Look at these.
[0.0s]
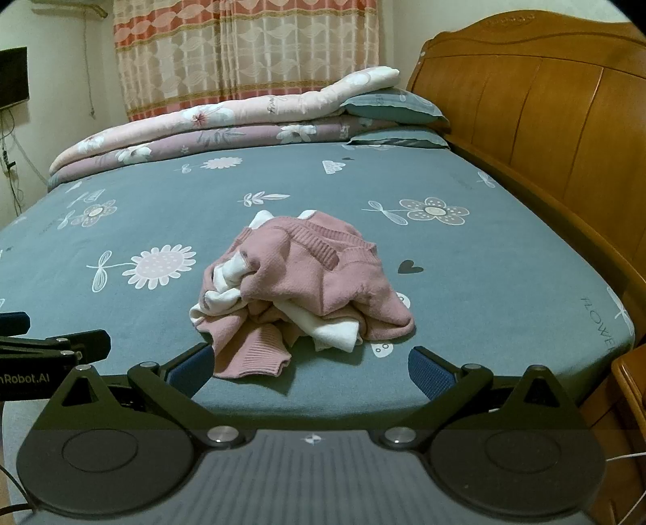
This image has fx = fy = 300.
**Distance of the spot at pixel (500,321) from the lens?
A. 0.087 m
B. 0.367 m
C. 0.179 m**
B. 0.367 m

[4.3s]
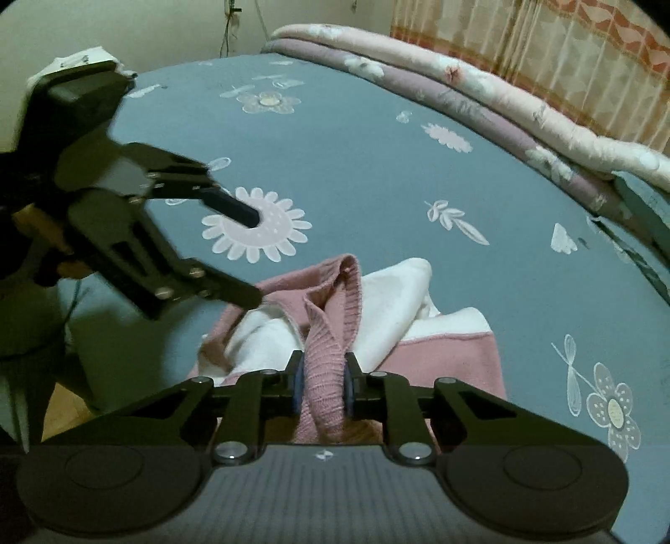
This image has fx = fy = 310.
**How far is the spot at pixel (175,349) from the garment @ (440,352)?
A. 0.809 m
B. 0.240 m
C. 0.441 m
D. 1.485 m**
B. 0.240 m

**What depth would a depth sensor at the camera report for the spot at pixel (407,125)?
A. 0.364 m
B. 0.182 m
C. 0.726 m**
C. 0.726 m

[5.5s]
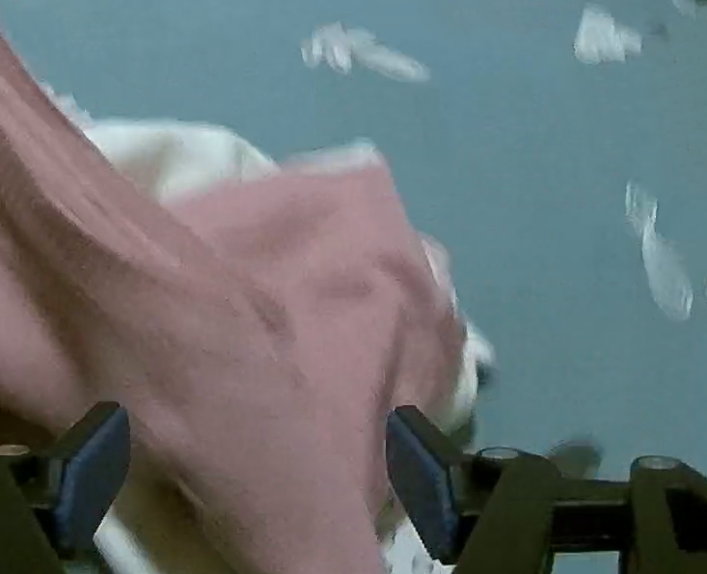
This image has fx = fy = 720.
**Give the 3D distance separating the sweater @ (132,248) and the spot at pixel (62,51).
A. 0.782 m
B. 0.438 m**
B. 0.438 m

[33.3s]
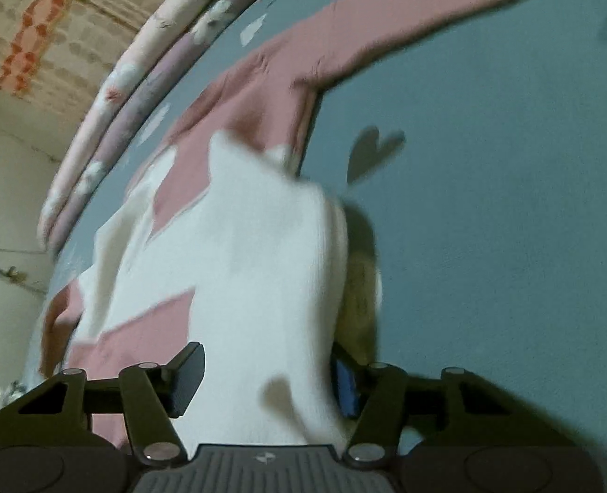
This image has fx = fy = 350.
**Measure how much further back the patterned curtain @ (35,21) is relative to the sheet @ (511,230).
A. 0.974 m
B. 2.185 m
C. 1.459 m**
C. 1.459 m

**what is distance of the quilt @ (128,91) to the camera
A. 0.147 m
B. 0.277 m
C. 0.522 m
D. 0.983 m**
D. 0.983 m

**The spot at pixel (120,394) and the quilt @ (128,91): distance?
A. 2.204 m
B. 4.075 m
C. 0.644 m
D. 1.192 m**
D. 1.192 m

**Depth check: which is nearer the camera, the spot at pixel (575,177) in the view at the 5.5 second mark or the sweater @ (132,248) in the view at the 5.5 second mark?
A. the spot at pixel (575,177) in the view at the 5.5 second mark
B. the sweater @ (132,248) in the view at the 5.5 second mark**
B. the sweater @ (132,248) in the view at the 5.5 second mark

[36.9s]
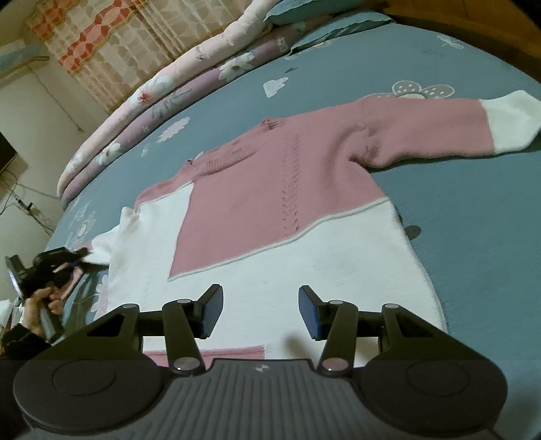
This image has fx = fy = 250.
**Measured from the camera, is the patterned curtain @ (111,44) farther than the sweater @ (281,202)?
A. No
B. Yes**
B. Yes

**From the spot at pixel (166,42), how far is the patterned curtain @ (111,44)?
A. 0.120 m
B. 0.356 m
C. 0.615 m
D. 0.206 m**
C. 0.615 m

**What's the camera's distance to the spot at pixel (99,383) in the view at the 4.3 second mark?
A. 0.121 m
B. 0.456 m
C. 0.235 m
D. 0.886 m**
C. 0.235 m

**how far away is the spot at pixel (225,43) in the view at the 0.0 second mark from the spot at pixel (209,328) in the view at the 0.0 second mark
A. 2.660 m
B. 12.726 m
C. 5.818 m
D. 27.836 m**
A. 2.660 m

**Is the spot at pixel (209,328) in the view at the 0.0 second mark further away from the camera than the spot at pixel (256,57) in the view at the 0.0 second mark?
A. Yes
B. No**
B. No

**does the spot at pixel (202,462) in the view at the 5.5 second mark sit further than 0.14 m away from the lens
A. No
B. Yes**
B. Yes

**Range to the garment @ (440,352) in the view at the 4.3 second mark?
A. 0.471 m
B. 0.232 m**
B. 0.232 m

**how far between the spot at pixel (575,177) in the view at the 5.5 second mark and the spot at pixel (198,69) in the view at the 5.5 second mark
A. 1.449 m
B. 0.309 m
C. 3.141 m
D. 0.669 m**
B. 0.309 m

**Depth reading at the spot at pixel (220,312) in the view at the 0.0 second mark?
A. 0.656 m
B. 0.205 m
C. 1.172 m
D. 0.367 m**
D. 0.367 m

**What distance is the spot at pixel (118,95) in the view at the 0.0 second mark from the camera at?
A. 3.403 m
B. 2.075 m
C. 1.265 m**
B. 2.075 m

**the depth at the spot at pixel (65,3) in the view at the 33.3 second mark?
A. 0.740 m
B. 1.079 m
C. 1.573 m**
C. 1.573 m

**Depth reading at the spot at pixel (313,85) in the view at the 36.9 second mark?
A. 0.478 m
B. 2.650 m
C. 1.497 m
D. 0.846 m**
A. 0.478 m

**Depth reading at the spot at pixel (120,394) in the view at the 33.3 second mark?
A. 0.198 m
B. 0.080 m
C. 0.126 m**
B. 0.080 m

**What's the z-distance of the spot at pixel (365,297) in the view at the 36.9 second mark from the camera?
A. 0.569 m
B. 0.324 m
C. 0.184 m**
C. 0.184 m

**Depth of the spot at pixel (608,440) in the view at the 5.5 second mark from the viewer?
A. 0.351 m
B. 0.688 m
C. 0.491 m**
A. 0.351 m

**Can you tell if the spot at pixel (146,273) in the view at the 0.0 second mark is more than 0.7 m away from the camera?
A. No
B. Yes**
A. No

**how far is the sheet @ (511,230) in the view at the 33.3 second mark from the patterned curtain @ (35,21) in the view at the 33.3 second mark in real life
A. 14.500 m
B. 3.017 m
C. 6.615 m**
B. 3.017 m

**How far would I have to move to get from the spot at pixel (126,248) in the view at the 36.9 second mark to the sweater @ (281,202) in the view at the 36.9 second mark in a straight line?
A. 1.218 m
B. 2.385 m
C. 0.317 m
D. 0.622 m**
C. 0.317 m

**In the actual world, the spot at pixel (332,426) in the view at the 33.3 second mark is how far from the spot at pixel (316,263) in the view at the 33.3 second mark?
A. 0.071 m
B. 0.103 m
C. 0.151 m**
A. 0.071 m

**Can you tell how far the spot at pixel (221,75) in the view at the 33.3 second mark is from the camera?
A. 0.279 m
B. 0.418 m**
B. 0.418 m

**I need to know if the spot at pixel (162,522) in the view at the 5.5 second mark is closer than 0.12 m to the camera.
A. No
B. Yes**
A. No

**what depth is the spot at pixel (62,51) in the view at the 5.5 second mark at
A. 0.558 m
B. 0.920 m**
A. 0.558 m

